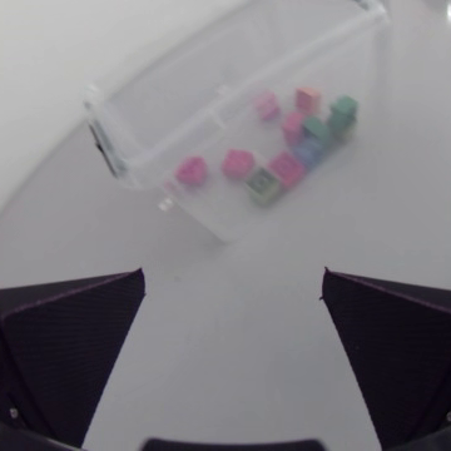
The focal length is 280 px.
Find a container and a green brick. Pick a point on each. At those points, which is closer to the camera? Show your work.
Container: at (282, 58), depth: about 17.5 cm
Green brick: at (264, 188), depth: about 30.4 cm
Compare the depths: 17.5 < 30.4
Answer: container
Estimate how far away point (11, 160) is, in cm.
50.0
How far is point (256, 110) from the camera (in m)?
0.207
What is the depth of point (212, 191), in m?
0.239
